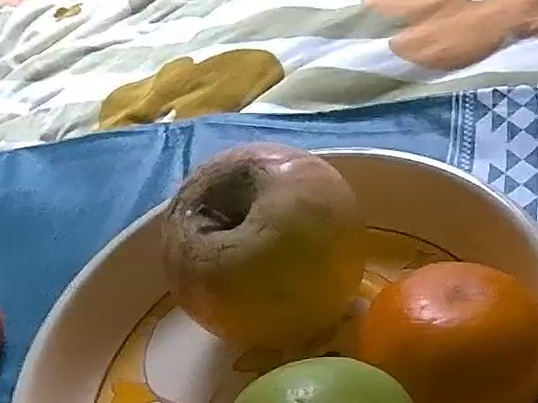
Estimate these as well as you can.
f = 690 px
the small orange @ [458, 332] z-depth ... 7.5 inches
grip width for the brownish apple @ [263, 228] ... 2.7 inches
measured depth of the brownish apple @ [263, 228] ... 8.5 inches
